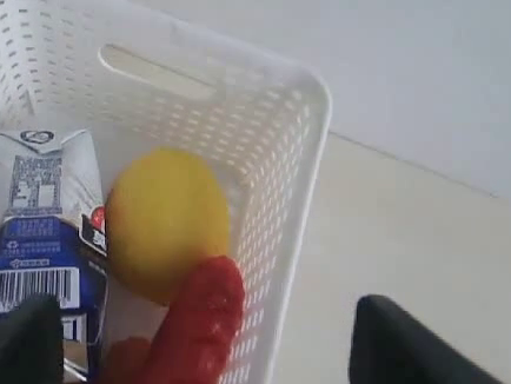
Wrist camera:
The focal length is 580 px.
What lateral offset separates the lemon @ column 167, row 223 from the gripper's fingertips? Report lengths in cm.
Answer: Left 1.5 cm
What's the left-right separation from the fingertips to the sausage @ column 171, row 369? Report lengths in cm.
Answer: Left 1.3 cm
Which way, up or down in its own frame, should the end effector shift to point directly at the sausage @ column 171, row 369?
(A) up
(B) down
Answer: (B) down
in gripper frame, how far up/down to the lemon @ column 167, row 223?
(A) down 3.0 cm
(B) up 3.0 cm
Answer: (A) down 3.0 cm
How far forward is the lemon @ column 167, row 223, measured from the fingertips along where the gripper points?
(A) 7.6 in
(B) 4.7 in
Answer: (B) 4.7 in
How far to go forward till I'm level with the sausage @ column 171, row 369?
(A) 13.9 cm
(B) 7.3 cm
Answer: (B) 7.3 cm
